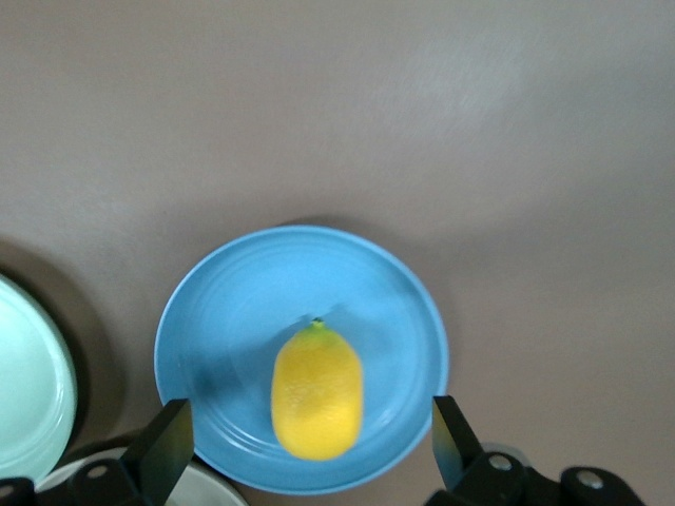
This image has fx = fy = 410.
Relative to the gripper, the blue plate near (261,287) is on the left.
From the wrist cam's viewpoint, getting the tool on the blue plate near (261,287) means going up.
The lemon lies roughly 7.3 centimeters from the fingertips.
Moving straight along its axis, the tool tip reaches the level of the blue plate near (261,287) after 11.5 centimeters.
